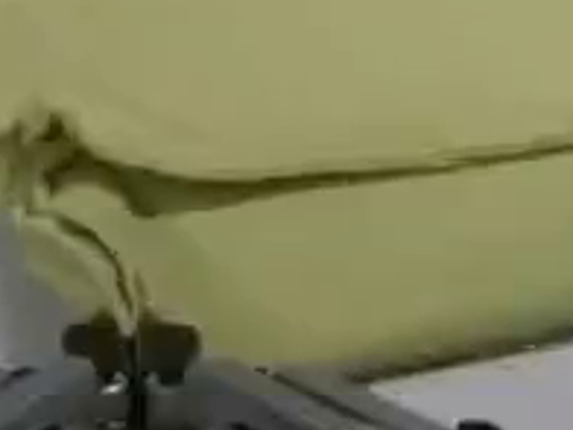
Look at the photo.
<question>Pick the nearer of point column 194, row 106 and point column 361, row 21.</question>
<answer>The closer one is point column 194, row 106.</answer>
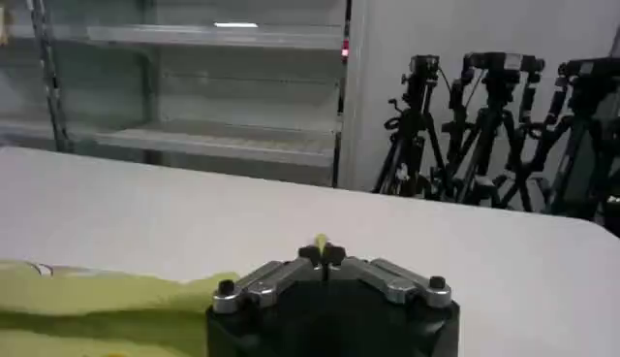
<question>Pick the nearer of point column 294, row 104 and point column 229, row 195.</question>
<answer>The closer one is point column 229, row 195.</answer>
